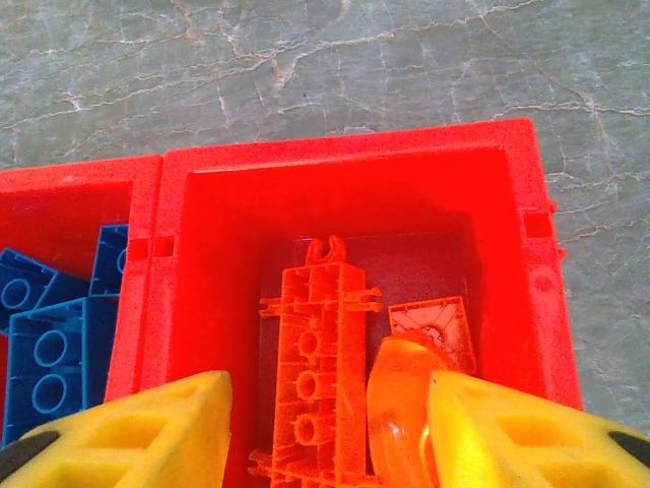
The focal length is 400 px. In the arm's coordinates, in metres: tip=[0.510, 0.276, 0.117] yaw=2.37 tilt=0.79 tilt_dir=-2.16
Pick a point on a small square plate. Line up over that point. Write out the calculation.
Small square plate: pixel (432, 326)
Going straight down, the gripper lands at: (361, 383)
Offset right in the picture ≈ 0.029 m
Offset up in the picture ≈ 0.022 m
Picture right, in the arm's axes = (cos(yaw), sin(yaw)) = (cos(2.37), sin(2.37)) = (-0.717, 0.697)
Picture up, in the arm's axes = (-sin(yaw), cos(yaw)) = (-0.697, -0.717)
Move = offset right · picture right + offset up · picture up = 0.029 · (-0.717, 0.697) + 0.022 · (-0.697, -0.717) = (-0.036, 0.004) m
Goal = tip + move = (0.510, 0.276) + (-0.036, 0.004) = (0.474, 0.280) m
Length of the move = √((-0.036)² + 0.004²) = 0.036 m
Lined up before moving (within 0.02 m)? 0.036 ≥ 0.02, so no
